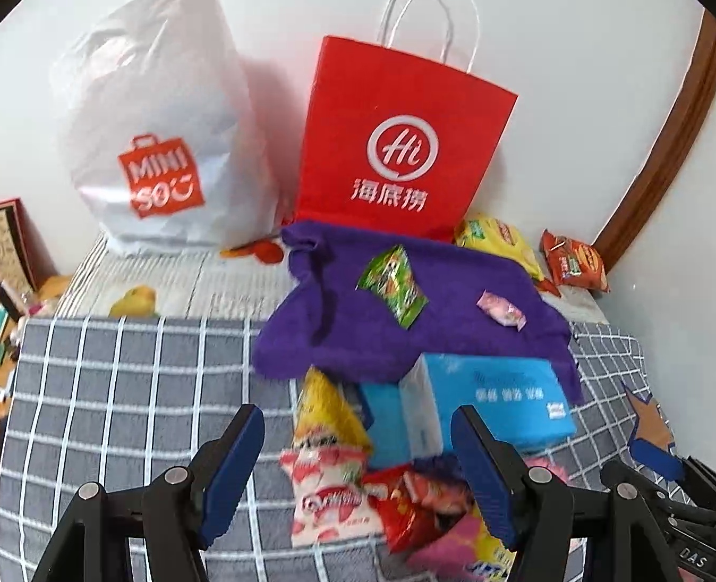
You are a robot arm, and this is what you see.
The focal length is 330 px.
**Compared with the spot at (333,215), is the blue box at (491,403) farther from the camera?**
No.

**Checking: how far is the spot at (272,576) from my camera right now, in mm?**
153 millimeters.

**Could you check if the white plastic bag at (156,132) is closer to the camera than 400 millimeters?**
Yes.

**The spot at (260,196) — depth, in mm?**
369 millimeters.

